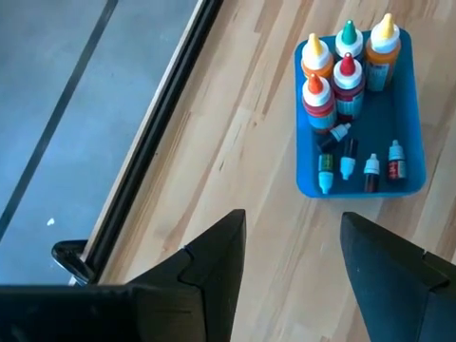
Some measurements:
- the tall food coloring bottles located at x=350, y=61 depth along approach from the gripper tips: 21.0 cm
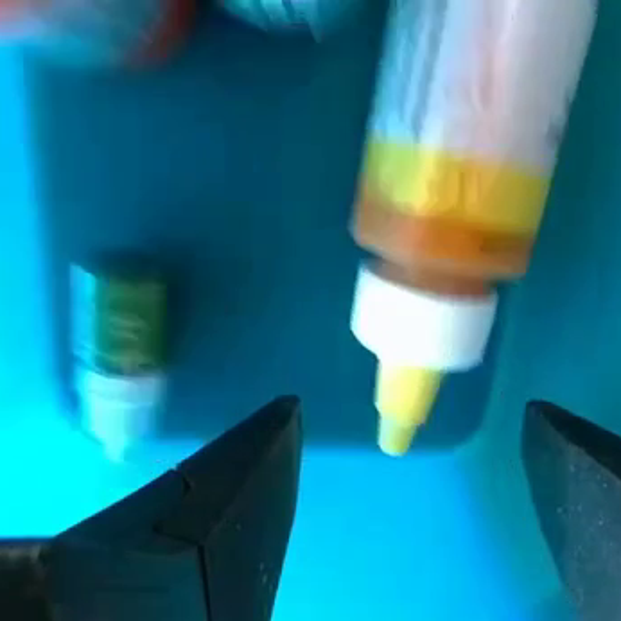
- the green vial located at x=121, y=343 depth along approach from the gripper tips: 1.2 cm
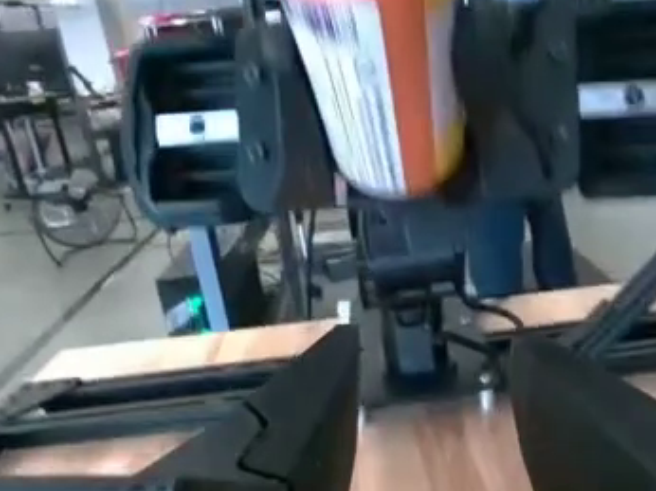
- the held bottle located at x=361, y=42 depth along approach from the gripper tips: 3.7 cm
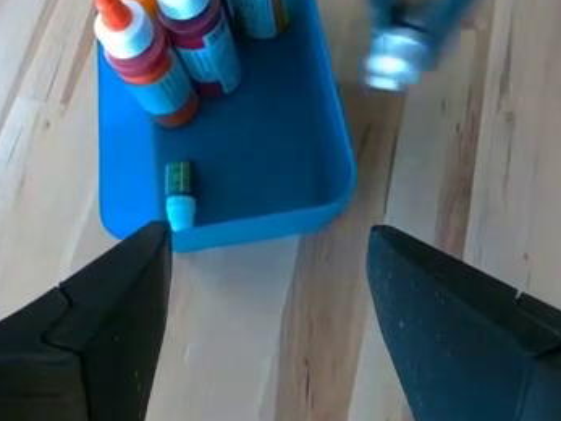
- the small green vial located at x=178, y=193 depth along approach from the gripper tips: 18.5 cm
